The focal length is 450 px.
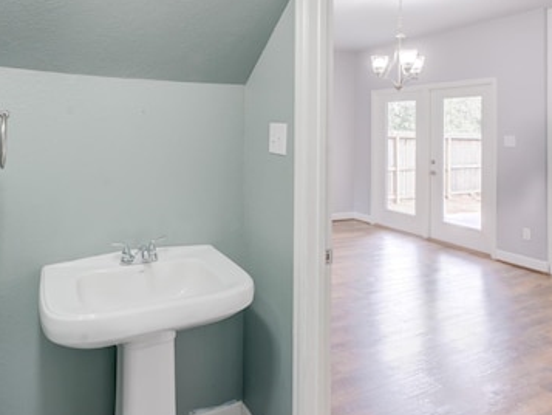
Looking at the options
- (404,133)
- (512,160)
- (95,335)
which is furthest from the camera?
(404,133)

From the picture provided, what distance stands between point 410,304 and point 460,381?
3.73ft

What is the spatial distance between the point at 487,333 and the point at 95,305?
268cm

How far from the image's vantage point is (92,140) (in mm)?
1633

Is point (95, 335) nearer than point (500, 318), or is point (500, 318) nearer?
point (95, 335)

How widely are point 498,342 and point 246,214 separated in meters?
2.08

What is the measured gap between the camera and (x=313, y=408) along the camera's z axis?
155 centimetres

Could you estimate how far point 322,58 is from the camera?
57.7 inches

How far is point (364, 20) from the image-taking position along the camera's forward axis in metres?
4.98

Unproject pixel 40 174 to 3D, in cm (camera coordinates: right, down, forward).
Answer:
(-85, -12, 155)

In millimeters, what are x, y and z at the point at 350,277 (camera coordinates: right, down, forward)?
(677, 655, 4277)

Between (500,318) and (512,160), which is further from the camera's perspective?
(512,160)

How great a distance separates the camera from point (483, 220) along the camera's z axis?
523 cm

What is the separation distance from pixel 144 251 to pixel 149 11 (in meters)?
0.86

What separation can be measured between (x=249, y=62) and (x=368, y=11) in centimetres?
332

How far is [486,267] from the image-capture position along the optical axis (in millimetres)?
4776

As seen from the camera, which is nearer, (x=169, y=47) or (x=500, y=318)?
(x=169, y=47)

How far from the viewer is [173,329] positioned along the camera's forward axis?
1.30 m

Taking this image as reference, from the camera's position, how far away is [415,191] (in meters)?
6.16

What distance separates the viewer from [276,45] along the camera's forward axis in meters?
1.66

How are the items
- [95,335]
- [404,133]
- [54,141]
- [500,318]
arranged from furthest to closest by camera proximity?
[404,133] > [500,318] > [54,141] > [95,335]

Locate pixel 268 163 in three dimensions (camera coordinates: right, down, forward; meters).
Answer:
(-0.04, -0.17, 1.74)

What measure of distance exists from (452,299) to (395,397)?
1.66 meters
